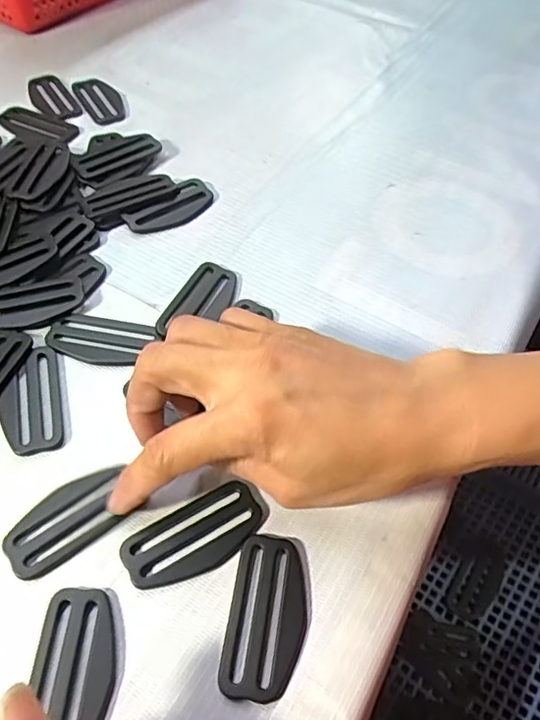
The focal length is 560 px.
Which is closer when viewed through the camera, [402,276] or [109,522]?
[109,522]

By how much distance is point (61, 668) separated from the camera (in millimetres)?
203

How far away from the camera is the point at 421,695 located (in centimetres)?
36.7

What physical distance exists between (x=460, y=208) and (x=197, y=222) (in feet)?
0.563

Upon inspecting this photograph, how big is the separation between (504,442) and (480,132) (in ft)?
1.011

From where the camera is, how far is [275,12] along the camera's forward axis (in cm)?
52.2

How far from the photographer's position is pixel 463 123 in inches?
17.07

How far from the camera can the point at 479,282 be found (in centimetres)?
33.7

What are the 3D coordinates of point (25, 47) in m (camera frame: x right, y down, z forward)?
(-0.203, -0.259, 0.465)

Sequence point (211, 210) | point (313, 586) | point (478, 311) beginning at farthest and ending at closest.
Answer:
1. point (211, 210)
2. point (478, 311)
3. point (313, 586)

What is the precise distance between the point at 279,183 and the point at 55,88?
0.201 meters

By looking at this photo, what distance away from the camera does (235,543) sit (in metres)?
0.236

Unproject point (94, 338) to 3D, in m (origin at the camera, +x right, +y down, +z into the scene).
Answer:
(-0.092, -0.011, 0.295)

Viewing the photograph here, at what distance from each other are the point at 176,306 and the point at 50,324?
0.218 feet

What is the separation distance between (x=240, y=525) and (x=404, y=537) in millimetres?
70

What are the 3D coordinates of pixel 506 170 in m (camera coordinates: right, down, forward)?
(0.167, -0.135, 0.399)

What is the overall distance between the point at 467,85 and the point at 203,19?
0.248m

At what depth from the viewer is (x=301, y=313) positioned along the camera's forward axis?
313mm

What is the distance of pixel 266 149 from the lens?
1.304 ft

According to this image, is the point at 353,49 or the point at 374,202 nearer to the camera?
the point at 374,202

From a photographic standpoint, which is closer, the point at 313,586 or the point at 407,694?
the point at 313,586

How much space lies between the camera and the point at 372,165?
0.392 metres

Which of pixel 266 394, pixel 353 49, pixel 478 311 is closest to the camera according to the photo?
pixel 266 394
